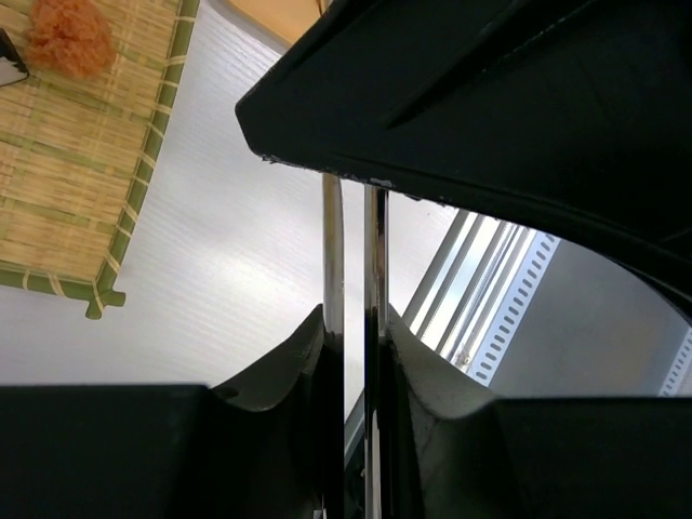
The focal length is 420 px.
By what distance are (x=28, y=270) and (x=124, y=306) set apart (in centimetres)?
5.6

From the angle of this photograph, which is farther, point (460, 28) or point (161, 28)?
point (161, 28)

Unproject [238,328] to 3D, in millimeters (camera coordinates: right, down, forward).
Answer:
(-83, 50, 311)

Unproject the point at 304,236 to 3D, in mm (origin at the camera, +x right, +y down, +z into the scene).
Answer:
(-36, -18, 323)

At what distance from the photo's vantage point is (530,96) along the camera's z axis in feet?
0.200

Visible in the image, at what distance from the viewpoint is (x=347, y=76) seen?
0.246 ft

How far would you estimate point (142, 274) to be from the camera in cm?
27.5

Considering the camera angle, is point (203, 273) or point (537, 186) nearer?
point (537, 186)

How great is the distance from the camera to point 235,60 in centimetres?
27.8

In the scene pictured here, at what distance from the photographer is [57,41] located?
0.673 feet

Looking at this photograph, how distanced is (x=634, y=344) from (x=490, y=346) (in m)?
0.269

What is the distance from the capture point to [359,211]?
13.26 inches

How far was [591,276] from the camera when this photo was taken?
495mm

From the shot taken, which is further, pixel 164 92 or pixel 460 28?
pixel 164 92

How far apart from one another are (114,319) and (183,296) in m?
0.044

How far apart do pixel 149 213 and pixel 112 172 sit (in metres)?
0.032

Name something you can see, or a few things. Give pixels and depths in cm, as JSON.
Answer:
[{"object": "mat", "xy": [65, 173], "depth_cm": 24.2}]

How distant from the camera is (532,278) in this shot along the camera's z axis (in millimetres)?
448
